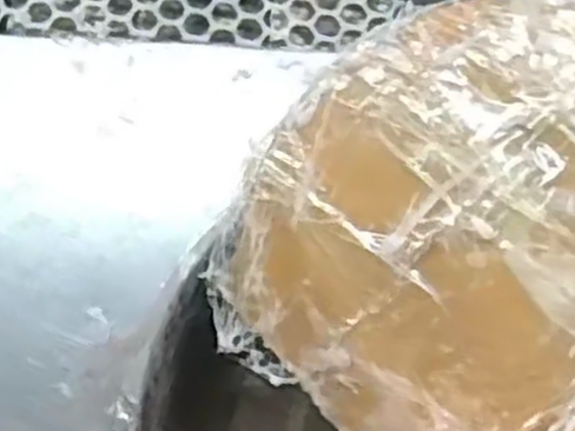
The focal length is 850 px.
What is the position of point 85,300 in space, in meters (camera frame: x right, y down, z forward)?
(-0.083, 0.035, 0.350)

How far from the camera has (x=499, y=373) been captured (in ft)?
0.933

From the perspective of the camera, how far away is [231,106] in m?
0.377

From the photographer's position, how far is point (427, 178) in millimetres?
300

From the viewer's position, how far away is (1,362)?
33.9 centimetres

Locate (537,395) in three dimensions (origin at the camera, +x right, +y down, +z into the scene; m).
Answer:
(0.077, 0.055, 0.282)

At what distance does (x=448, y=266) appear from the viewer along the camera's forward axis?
11.45 inches

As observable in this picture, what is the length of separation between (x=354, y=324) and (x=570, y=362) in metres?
0.069

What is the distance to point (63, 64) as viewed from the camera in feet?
1.228

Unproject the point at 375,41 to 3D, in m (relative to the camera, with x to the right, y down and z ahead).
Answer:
(0.032, -0.064, 0.312)

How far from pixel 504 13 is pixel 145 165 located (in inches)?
6.26

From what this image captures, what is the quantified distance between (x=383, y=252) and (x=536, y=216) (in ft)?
0.177

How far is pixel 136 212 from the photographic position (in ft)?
1.182

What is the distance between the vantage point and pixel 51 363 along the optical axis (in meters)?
0.341

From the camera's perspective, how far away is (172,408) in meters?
0.304
